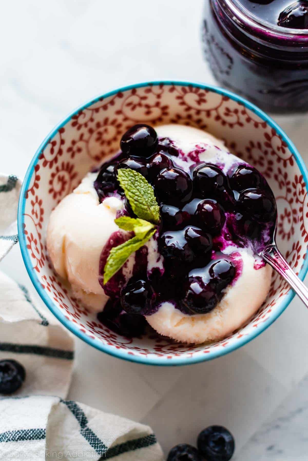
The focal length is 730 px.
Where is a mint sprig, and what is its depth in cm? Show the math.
Location: (134, 224)
Edge pixels: (105, 283), (144, 177)
Apparent span = √((144 - 105)² + (283 - 177)²) = 113 px
Physical span ≈ 4.6 cm
Distance = focal length × physical span / apparent span = 730 × 4.6 / 113 = 29.7 cm
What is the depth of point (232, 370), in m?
0.35
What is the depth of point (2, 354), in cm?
35.6
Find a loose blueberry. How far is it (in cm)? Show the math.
Location: (137, 297)
Edge pixels: (136, 313), (138, 279)
Apparent span = √((138 - 136)² + (313 - 279)²) = 34 px
Physical span ≈ 1.4 cm
Distance = focal length × physical span / apparent span = 730 × 1.4 / 34 = 30.1 cm
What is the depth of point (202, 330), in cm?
30.5
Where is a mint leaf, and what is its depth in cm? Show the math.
Location: (123, 254)
Edge pixels: (104, 273), (155, 228)
Apparent span = √((155 - 104)² + (273 - 228)²) = 68 px
Physical span ≈ 2.7 cm
Distance = focal length × physical span / apparent span = 730 × 2.7 / 68 = 29.0 cm
